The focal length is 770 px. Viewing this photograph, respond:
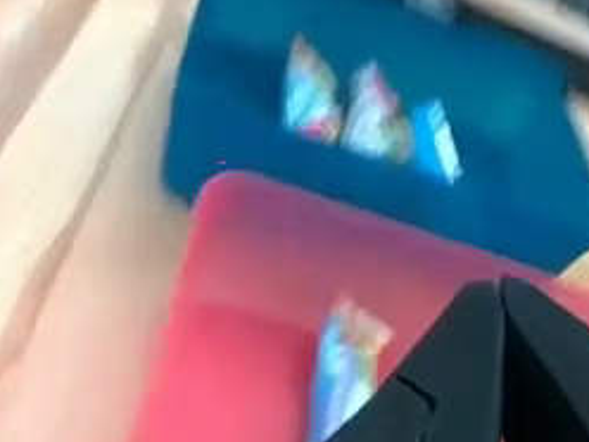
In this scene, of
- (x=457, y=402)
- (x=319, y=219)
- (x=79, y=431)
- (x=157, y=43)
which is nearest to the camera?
(x=457, y=402)

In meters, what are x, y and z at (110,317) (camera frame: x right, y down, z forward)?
(-0.076, 0.040, 0.344)

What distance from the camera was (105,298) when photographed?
0.350 m

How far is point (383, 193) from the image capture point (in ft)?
1.270

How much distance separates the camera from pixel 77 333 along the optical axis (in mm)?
334

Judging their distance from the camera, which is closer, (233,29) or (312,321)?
(312,321)

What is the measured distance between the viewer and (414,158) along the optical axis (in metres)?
0.448

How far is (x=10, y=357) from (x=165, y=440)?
6.7 cm

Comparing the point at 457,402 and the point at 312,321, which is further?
the point at 312,321

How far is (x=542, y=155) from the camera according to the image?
0.503 meters

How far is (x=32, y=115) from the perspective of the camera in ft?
1.348

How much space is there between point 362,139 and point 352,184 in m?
0.067

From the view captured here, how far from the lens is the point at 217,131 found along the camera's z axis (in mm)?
372

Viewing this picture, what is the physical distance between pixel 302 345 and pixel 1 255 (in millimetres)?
136

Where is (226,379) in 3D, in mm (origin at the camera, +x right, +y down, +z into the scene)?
(-27, 67, 343)

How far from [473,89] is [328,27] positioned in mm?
113

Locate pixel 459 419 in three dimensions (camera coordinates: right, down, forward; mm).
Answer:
(14, 17, 65)

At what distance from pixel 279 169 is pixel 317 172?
18 millimetres

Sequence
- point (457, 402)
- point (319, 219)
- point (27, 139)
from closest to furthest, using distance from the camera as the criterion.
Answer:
point (457, 402) < point (319, 219) < point (27, 139)

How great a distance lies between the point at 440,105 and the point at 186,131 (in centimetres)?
22.8

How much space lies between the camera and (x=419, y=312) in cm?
38.1

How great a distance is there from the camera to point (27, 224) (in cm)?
36.2

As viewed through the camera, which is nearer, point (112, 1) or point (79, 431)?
point (79, 431)
